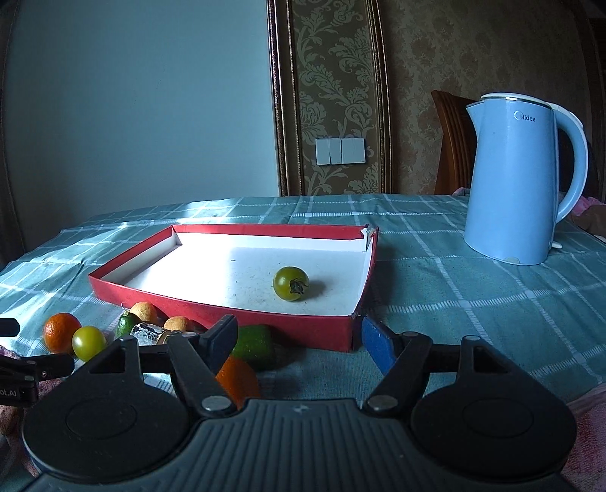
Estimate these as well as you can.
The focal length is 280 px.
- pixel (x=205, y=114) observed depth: 84.2 cm
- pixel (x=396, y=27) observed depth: 81.1 cm
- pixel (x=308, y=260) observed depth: 35.4 cm
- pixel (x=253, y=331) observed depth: 19.3 cm
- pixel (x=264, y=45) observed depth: 75.7 cm
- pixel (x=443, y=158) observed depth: 97.5 cm
